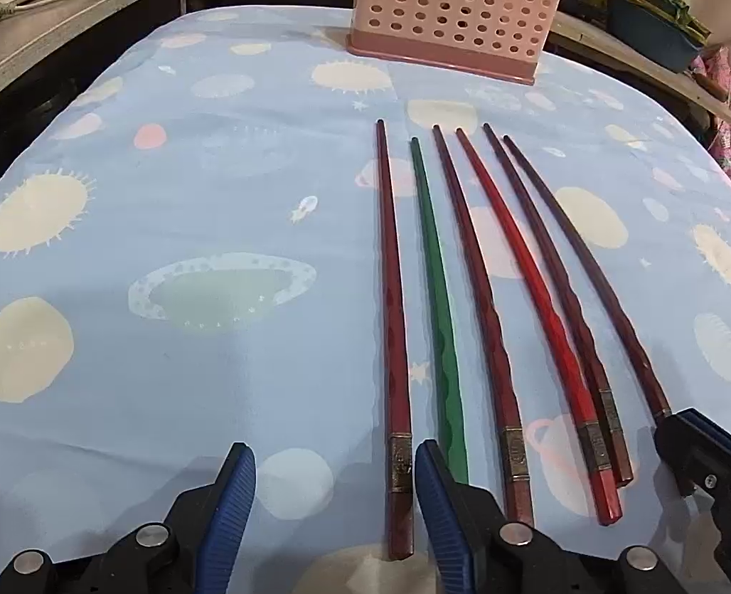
pixel [506, 33] camera range	338 mm
lens-to-pixel [78, 147] distance	217 mm
the green chopstick located at [439, 302] camera distance	176 mm
est. distance pixel [506, 33] to the green chopstick located at [439, 302]	314 mm
farther from viewpoint pixel [99, 390] vs pixel [253, 301]	pixel [253, 301]
camera depth of pixel [558, 294]	193 mm
